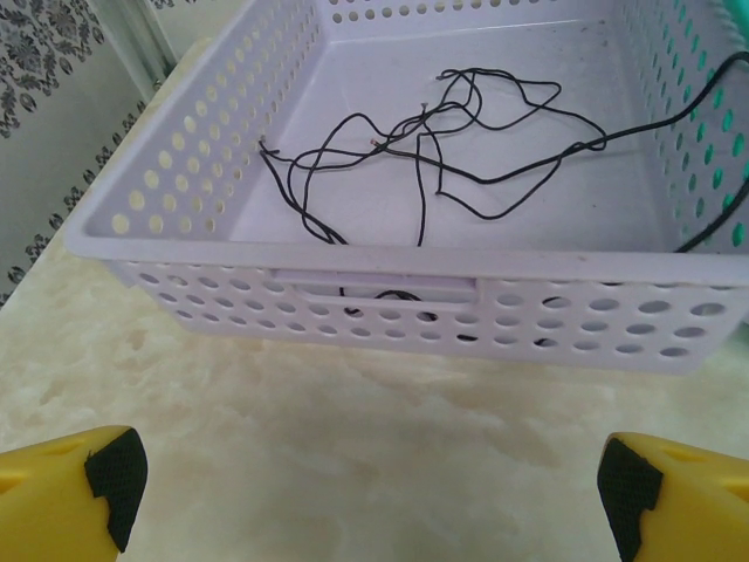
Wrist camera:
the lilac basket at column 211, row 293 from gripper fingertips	12 cm
